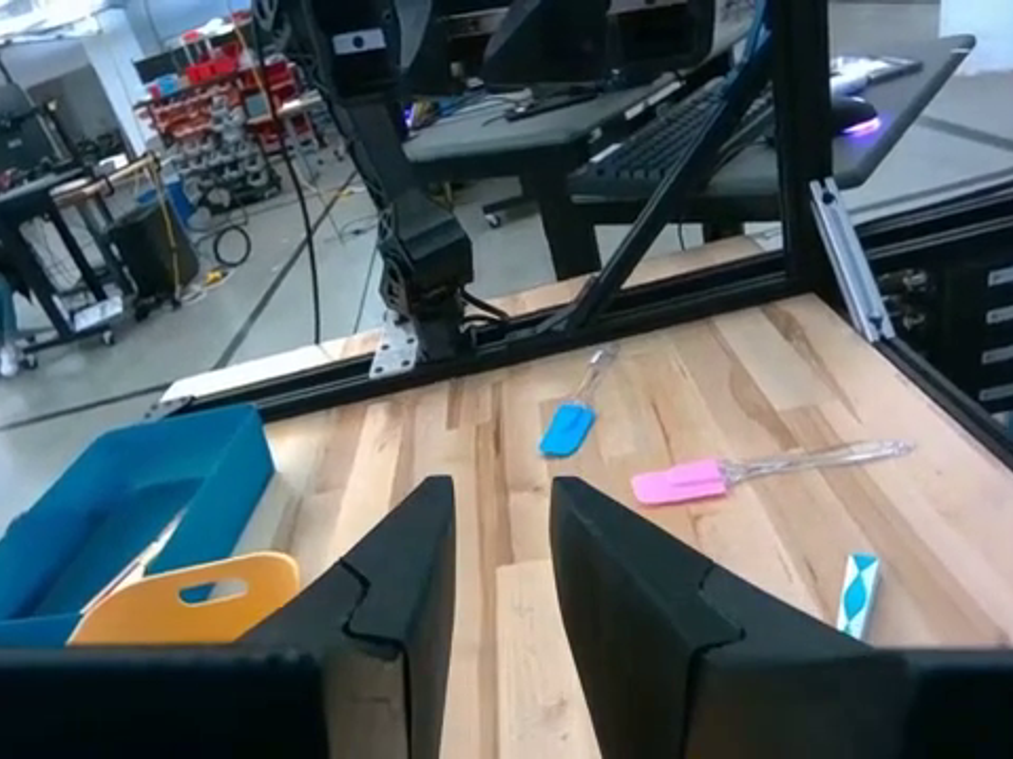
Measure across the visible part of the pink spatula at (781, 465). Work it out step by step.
Real size: about 18.0 cm
Endpoints: (633, 490), (910, 444)
Apparent size = sqrt((910 - 633)^2 + (490 - 444)^2) = 281 px
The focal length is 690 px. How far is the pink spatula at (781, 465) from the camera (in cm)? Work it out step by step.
Depth = focal length * real size / apparent size = 690 * 18.0 / 281 = 44.2 cm
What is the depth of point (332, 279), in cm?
375.3
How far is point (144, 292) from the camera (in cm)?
438.2
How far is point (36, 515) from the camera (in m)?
0.61
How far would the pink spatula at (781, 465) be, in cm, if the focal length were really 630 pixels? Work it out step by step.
Depth = focal length * real size / apparent size = 630 * 18.0 / 281 = 40.4 cm
